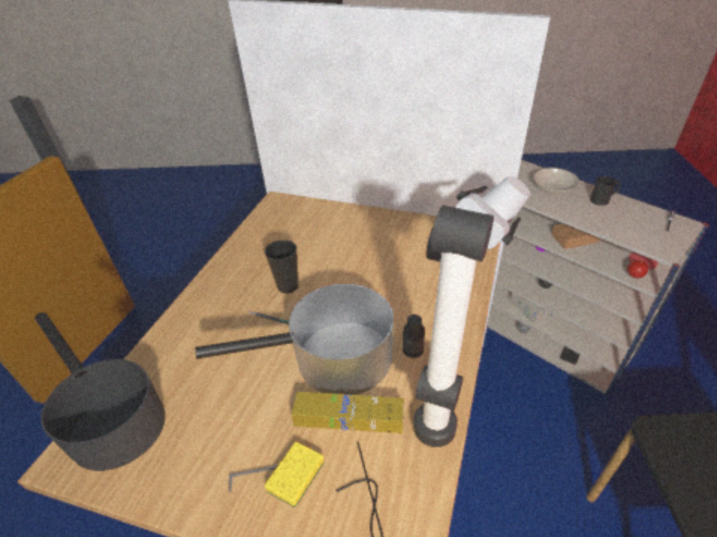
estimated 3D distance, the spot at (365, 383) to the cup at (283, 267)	0.338 m
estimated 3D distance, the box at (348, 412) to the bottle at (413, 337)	0.199 m
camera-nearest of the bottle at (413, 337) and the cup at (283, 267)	the bottle
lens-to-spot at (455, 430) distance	0.806 m
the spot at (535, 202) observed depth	1.711 m
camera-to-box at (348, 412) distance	0.833 m
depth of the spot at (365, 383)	0.895 m
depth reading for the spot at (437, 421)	0.784 m
